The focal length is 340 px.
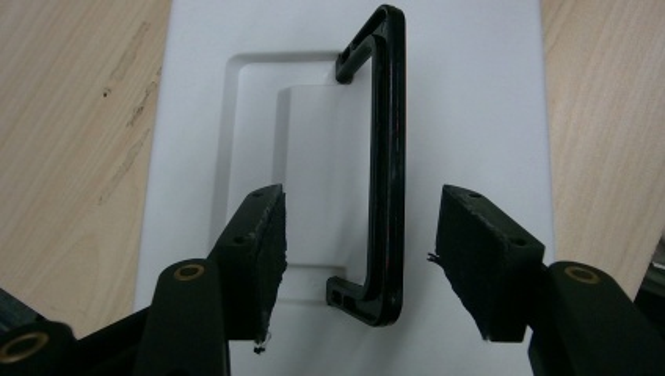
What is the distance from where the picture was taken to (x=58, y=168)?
0.631 feet

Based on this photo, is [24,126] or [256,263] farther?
[24,126]

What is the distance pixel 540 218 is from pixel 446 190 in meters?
0.065

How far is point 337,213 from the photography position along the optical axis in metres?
0.147

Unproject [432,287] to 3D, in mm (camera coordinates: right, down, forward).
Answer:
(40, 40, 136)

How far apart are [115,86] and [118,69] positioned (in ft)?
0.035

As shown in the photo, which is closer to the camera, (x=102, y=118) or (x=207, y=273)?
(x=207, y=273)

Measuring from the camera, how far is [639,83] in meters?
0.169

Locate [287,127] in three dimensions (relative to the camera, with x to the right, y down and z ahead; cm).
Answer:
(-2.1, -2.8, 15.7)

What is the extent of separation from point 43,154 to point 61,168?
0.016 meters

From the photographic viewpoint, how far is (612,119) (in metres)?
0.168

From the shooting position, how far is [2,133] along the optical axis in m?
0.200

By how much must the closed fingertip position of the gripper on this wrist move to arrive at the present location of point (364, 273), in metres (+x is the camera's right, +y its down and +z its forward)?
(0.004, 0.028, 0.027)

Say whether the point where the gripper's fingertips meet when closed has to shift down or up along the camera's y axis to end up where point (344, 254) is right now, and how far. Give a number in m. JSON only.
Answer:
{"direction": "down", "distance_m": 0.021}

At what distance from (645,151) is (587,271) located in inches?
5.71

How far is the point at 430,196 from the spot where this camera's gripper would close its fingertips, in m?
0.045

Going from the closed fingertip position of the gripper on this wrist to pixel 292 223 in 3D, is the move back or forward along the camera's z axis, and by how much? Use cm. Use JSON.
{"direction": "forward", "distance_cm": 3.6}

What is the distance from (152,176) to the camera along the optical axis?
0.516 ft

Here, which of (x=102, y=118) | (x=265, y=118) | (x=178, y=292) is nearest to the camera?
(x=178, y=292)

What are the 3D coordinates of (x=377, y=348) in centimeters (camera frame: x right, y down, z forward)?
(1.8, 6.6, 13.9)

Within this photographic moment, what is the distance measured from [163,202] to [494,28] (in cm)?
17.3

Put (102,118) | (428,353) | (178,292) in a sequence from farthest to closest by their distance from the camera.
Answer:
1. (102,118)
2. (428,353)
3. (178,292)

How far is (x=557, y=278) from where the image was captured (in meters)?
0.066

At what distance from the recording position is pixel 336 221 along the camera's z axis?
0.147m

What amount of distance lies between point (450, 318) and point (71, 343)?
12.5 cm

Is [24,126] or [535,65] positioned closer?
[535,65]

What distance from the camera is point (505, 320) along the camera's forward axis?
0.245 feet
